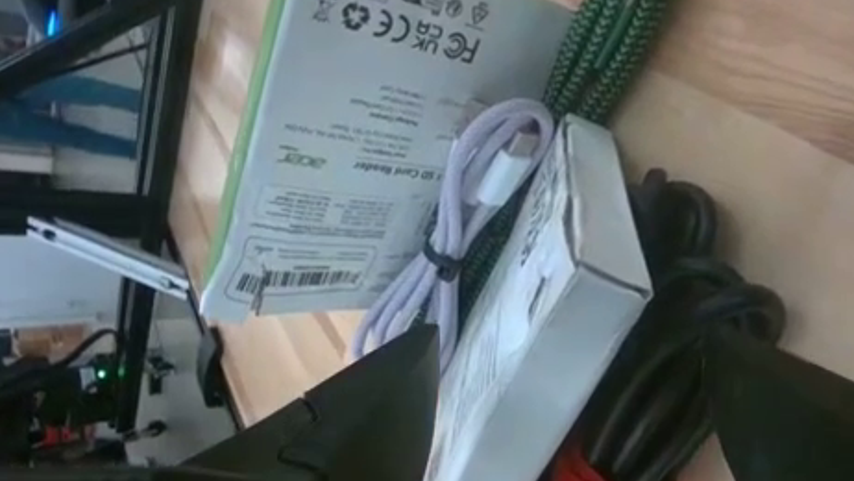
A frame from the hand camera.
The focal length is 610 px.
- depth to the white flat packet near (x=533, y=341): 0.10 meters
